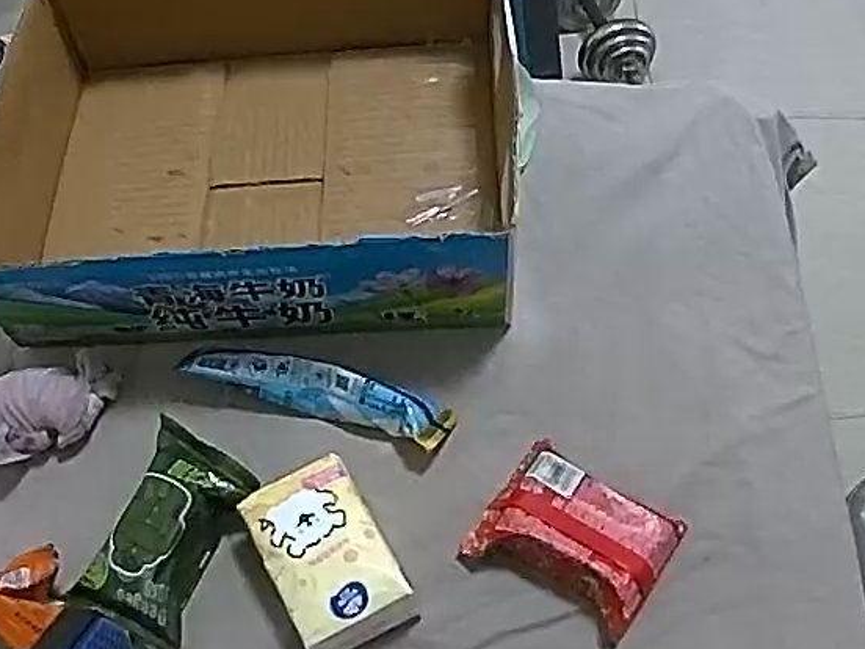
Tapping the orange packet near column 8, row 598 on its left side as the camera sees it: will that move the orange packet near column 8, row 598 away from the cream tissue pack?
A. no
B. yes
A

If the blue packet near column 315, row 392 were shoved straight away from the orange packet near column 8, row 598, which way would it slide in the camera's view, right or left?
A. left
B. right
B

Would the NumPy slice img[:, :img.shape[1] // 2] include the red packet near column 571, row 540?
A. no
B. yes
A

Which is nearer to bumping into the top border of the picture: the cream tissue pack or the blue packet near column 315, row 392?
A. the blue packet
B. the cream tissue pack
A

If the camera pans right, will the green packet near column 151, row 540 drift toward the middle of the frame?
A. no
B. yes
A

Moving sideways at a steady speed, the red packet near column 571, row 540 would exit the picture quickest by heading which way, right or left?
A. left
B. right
B

